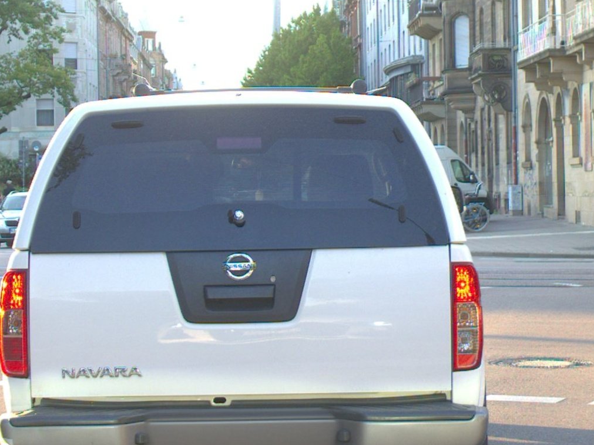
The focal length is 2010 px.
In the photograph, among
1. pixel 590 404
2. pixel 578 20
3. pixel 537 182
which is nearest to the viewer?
pixel 590 404

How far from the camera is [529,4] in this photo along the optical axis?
66.6 m

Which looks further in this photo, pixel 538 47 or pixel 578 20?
pixel 538 47

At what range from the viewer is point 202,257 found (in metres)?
6.98

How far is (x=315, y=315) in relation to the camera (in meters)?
6.81

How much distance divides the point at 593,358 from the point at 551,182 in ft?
155

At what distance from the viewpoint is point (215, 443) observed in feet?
22.7

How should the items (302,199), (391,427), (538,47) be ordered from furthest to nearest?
(538,47) → (302,199) → (391,427)

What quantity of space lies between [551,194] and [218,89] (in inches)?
2103

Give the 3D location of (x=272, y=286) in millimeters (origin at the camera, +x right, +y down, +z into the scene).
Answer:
(-83, 215, 6868)

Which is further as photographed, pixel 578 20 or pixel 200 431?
pixel 578 20

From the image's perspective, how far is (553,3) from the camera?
199 feet

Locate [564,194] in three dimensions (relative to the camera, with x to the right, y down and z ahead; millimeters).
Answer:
(7996, -846, 60113)

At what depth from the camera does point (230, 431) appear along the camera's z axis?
6.96 metres

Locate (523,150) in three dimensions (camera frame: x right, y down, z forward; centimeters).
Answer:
(768, -242, 6815)

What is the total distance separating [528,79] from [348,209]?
57.6 meters

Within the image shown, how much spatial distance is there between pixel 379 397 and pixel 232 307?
0.59m

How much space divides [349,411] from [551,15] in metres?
54.8

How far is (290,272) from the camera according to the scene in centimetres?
691

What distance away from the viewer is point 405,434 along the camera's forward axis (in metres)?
6.88

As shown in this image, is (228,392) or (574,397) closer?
(228,392)

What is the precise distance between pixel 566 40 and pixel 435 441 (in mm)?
45489

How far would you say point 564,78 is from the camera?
2239 inches
